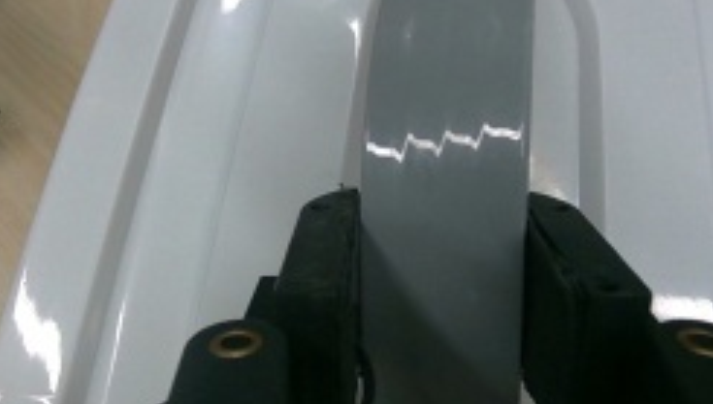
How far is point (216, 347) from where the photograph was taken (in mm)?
71

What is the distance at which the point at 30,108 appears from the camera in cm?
28.9

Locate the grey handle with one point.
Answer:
(449,114)

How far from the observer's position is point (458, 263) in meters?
0.094

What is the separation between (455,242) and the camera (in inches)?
3.70

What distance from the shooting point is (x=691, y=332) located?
7.1cm

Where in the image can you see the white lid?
(699, 71)

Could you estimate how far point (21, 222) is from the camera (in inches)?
10.61

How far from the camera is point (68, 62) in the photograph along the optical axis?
0.298 meters
